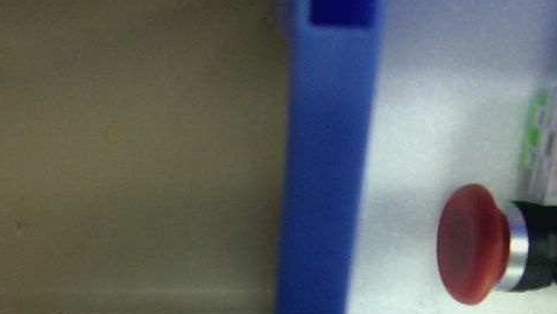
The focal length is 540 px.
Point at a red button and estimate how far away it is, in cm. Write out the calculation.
Location: (471, 242)
Edge pixels: (472, 183), (472, 304)
Size in pixels = 304 − 183 = 121 px
True size ≈ 3.6 cm
Distance = focal length × true size / size in pixels = 540 × 3.6 / 121 = 16.1 cm
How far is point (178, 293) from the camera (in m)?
0.23
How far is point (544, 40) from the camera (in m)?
0.17
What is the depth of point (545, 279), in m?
0.15
